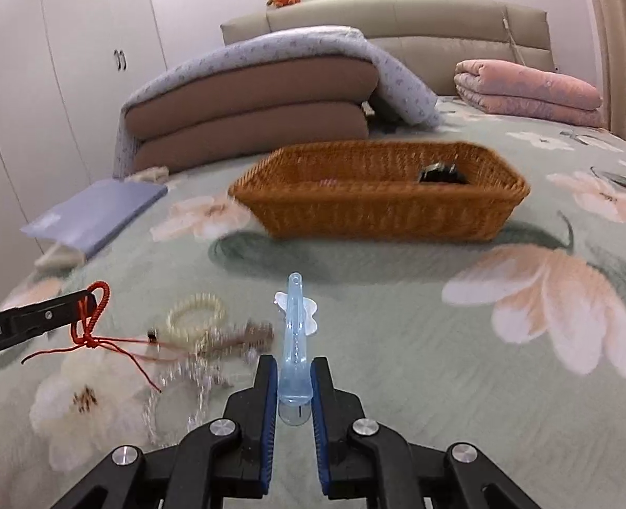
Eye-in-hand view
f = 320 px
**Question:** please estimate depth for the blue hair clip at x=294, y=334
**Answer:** Approximately 0.134 m.

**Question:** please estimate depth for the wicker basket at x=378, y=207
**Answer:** Approximately 0.276 m.

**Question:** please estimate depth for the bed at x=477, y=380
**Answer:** Approximately 0.162 m.

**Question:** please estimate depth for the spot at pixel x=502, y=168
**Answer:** Approximately 0.291 m.

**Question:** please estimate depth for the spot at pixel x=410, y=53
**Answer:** Approximately 1.416 m.

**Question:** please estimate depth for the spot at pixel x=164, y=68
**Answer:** Approximately 1.784 m.

